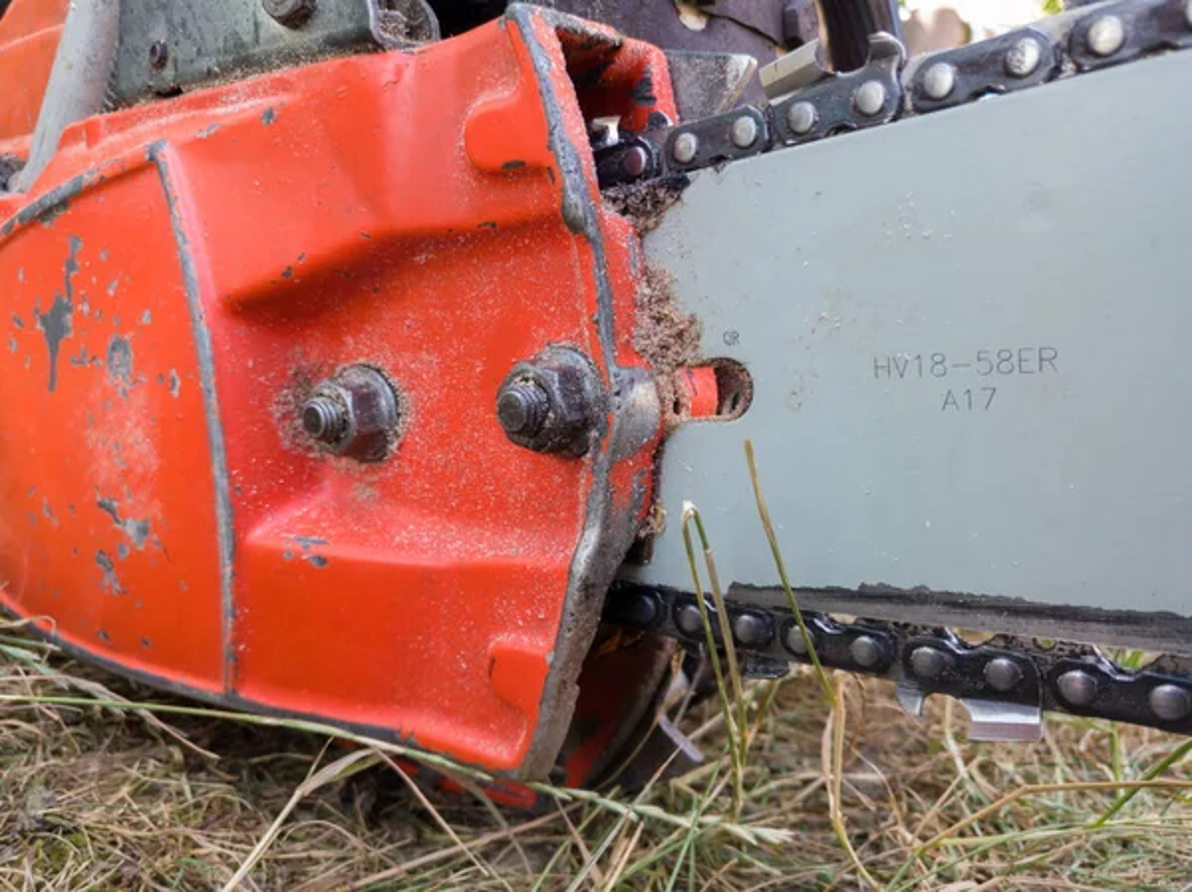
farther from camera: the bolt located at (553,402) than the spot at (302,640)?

No

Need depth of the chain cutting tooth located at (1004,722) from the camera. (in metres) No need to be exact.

About 0.19 m.

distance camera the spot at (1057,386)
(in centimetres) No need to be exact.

Estimated at 18 cm.

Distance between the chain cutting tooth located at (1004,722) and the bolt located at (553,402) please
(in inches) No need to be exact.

Best guess: 3 in.

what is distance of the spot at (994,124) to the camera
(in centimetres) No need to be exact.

Depth: 18 cm.

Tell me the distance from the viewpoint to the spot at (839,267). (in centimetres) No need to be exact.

19 cm.

